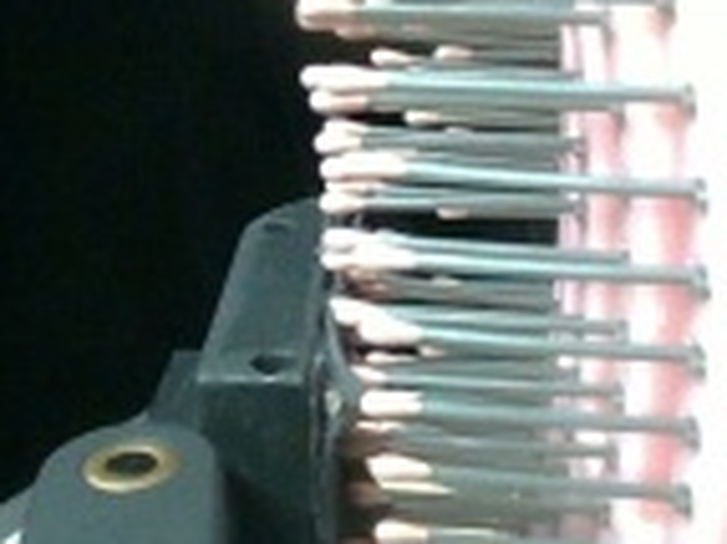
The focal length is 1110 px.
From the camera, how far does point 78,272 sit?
1.304 meters

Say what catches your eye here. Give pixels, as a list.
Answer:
- hairbrush (622, 210)

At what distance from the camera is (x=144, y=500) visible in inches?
2.84

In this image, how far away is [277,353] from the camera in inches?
3.26

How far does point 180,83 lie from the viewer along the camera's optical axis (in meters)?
1.350

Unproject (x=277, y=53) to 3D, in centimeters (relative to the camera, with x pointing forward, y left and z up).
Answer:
(140.5, 11.0, 27.9)

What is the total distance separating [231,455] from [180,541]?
0.50 inches

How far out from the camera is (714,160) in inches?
2.59

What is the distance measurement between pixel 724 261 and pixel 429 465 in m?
0.030

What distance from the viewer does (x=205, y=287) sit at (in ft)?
4.753

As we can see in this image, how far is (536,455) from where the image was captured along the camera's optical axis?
8.4cm

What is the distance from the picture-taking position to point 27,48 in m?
1.198

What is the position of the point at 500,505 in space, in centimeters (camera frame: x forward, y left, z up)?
(8.4, -1.0, -1.8)

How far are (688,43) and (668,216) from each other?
0.45 inches
